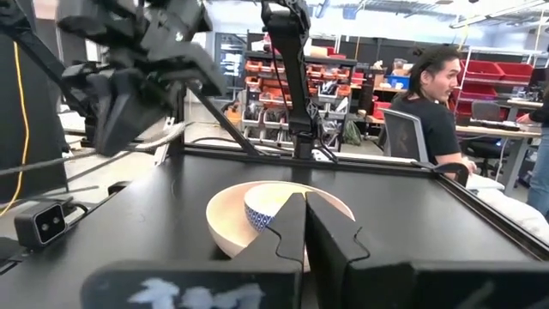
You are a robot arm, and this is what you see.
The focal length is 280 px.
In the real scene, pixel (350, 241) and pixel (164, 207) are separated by 47.5 cm, point to point.
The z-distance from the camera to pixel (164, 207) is 48.5 cm.
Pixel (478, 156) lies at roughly 305.3 cm from the camera.
